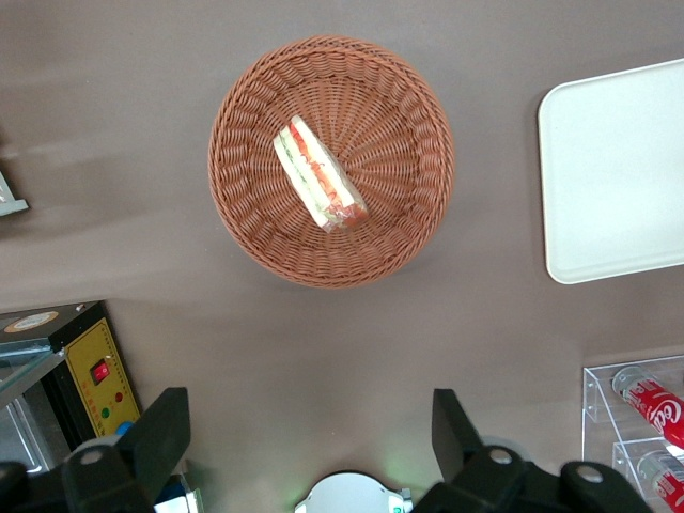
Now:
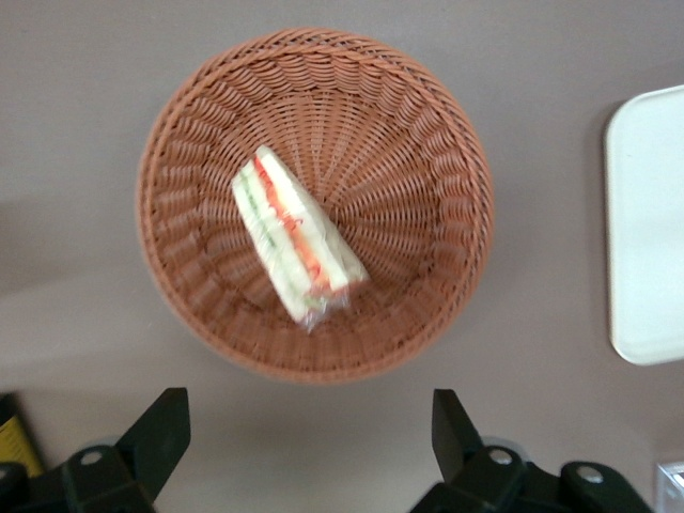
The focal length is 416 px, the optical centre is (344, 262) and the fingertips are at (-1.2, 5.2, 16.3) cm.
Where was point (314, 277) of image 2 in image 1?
[332, 198]
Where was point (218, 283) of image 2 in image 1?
[260, 216]
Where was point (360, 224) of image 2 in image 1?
[363, 174]
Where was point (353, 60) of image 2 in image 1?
[359, 57]
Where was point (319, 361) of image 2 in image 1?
[331, 272]
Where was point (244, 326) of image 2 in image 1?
[278, 247]
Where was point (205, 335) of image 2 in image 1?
[251, 250]
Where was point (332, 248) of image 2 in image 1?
[344, 184]
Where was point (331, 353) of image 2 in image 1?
[340, 266]
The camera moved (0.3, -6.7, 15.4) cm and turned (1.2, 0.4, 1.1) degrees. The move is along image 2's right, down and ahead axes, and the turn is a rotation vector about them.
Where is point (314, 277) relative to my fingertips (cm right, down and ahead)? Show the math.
Match in image 1: (332, 198)
Lens distortion: small
Corrected for the turn = (332, 198) rotated by (-1.2, -0.4, -1.1) degrees = (328, 207)
Shift in y = 207 - 277 = -70 px
Pixels from centre = 207 - 262 = -55 px
Depth = (focal length · move down - pixels from centre · move ahead) / shift = (416 · (-6.7) - (-55) · 15.4) / (-70) = (-2787.2 - (-847)) / (-70) = -1940.2 / (-70) = 27.7 cm
Right of the camera = (x - centre x) · depth / focal length = (314 - 344) · 27.7 / 416 = -2.0 cm
Down from the camera = (y - centre y) · depth / focal length = (277 - 262) · 27.7 / 416 = 1.0 cm
Offset = (right, down, depth) - fingertips = (-2.0, 1.0, 27.7) - (-1.2, 5.2, 16.3) = (-0.8, -4.2, 11.4) cm
Between the fingers? no
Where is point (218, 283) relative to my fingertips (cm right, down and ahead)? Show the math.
Match in image 1: (260, 216)
Lens distortion: small
Corrected for the turn = (260, 216) rotated by (-1.2, -0.4, -1.1) degrees = (256, 226)
Shift in y = 226 - 283 = -57 px
Pixels from centre = 226 - 262 = -36 px
Depth = (focal length · move down - pixels from centre · move ahead) / shift = (416 · (-6.7) - (-36) · 15.4) / (-57) = (-2787.2 - (-554.4)) / (-57) = -2232.8 / (-57) = 39.2 cm
Right of the camera ≈ -12.0 cm
Down from the camera ≈ 2.1 cm
Offset = (right, down, depth) - fingertips = (-12.0, 2.1, 39.2) - (-1.2, 5.2, 16.3) = (-10.8, -3.1, 22.9) cm
Between the fingers? no
